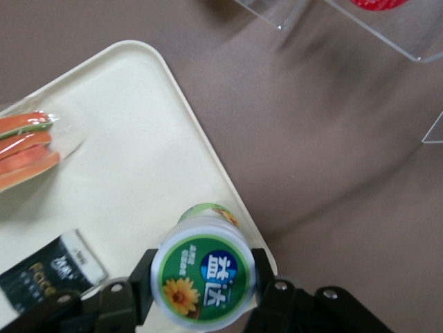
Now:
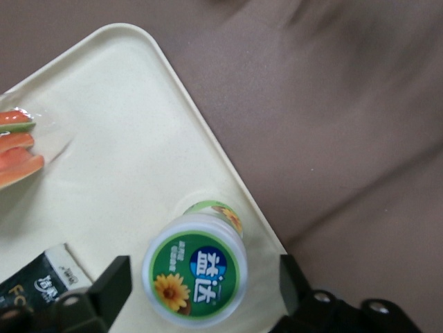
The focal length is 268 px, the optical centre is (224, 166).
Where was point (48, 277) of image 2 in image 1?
[63, 257]
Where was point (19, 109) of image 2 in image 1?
[40, 111]
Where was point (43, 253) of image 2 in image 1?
[59, 237]
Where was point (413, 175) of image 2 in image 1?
[378, 185]
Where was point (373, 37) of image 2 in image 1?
[352, 64]
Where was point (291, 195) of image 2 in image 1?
[273, 197]
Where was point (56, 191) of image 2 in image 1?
[69, 183]
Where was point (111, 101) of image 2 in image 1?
[121, 108]
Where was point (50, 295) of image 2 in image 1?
[65, 272]
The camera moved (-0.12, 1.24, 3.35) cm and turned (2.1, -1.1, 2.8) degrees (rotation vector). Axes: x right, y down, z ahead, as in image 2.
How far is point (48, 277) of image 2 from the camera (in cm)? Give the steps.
In image 1: (63, 257)
Lens distortion: small
With the camera's turn undone = (63, 257) rotated by (-2.1, 1.1, -2.8) degrees = (73, 275)
Disparity in x = 73 - 48 = 25 px
Pixels from centre = 73 - 224 = -151 px
Depth = (focal length * move right - pixels from centre * move ahead) / disparity = (268 * (-0.12) - (-151) * 3.35) / 25 = (-32.16 - (-505.85)) / 25 = 473.69 / 25 = 18.9 cm
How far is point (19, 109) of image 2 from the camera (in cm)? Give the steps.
In image 1: (40, 111)
Lens distortion: small
With the camera's turn undone = (40, 111) rotated by (-2.1, 1.1, -2.8) degrees = (46, 131)
Disparity in x = 46 - 19 = 27 px
Pixels from centre = 46 - 224 = -178 px
Depth = (focal length * move right - pixels from centre * move ahead) / disparity = (268 * (-0.12) - (-178) * 3.35) / 27 = (-32.16 - (-596.3)) / 27 = 564.14 / 27 = 20.9 cm
